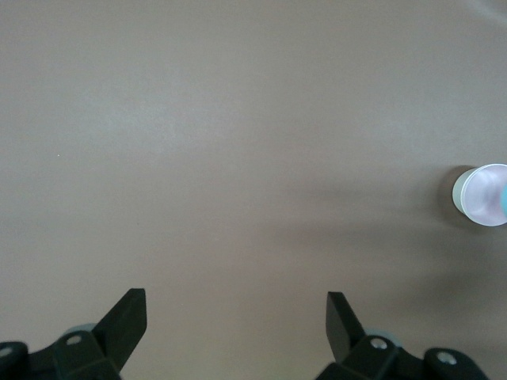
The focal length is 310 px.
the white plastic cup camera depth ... 605mm
